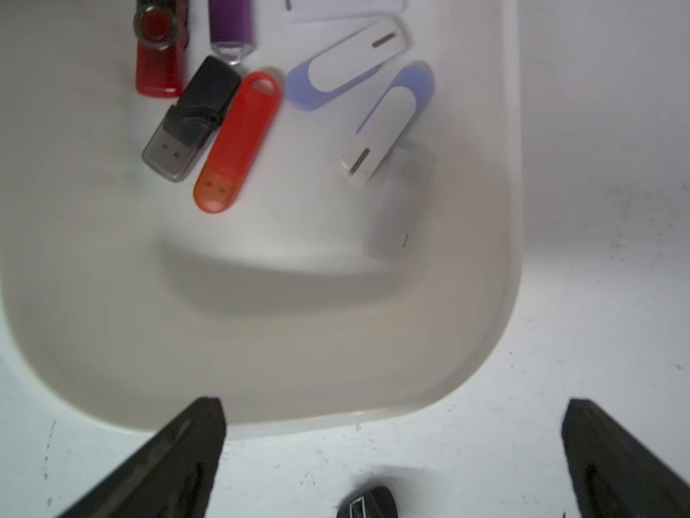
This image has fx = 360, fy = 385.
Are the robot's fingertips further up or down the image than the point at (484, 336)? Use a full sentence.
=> In the image, the robot's fingertips appear further down.
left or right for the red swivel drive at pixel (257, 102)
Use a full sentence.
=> Aligning the TCP with the red swivel drive at pixel (257, 102) requires a shift to the left.
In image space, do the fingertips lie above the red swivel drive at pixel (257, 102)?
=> No.
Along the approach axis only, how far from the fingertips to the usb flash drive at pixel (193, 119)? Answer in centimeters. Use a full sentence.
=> The usb flash drive at pixel (193, 119) lies ahead of the gripper tips, along the gripper axis, by 10.0 centimetres.
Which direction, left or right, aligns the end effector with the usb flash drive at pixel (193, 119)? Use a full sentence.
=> Relative to the gripper, the usb flash drive at pixel (193, 119) is on the left.
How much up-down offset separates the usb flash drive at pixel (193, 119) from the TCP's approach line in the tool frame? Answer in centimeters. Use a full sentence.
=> In the eye-in-hand camera, the up/down gap between the gripper's aim and the usb flash drive at pixel (193, 119) is 5.2 centimetres up.
